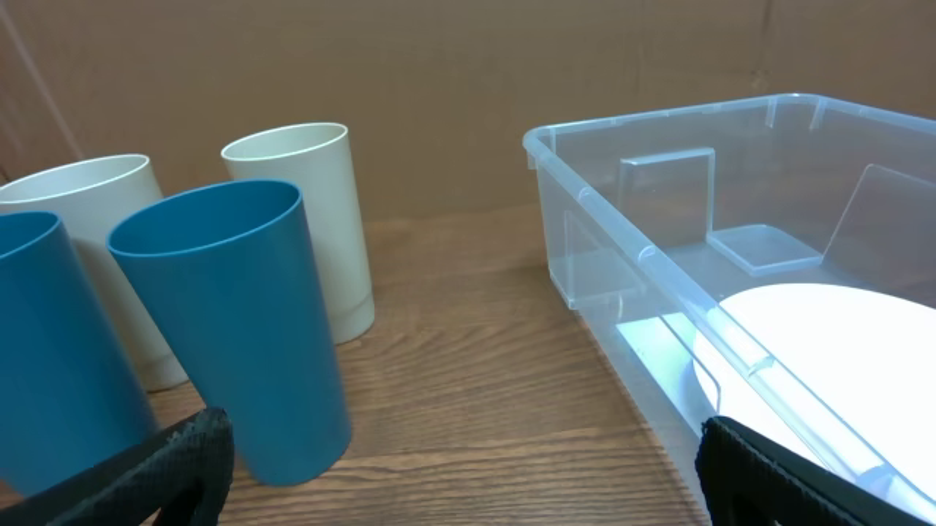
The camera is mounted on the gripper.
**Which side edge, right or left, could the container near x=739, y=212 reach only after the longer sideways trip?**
left

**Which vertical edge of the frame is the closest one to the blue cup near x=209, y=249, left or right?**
left

